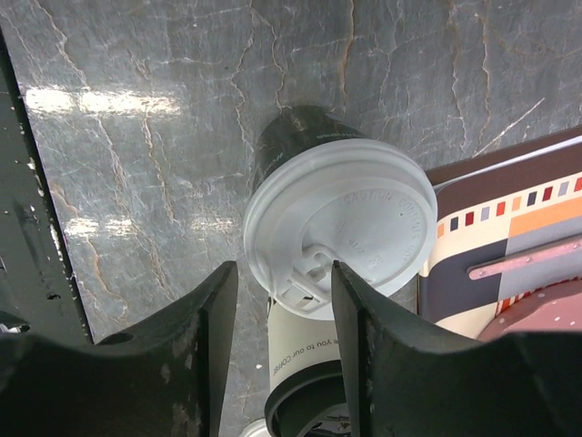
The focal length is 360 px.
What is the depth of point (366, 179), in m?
0.134
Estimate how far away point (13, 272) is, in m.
0.254
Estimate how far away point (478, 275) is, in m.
0.337
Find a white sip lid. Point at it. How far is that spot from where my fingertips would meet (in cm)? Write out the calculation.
Where the fingertips would meet: at (284, 269), depth ≈ 14.9 cm
White sip lid: at (352, 202), depth ≈ 13.8 cm
Forward = object depth - fingertip depth = 13.8 - 14.9 = -1.1 cm
Right of the fingertips ≈ 2.6 cm
Down from the fingertips ≈ -2.7 cm
Total distance = √(forward² + right² + down²) = √((-1.1)² + 2.6² + (-2.7)²) = 3.9 cm
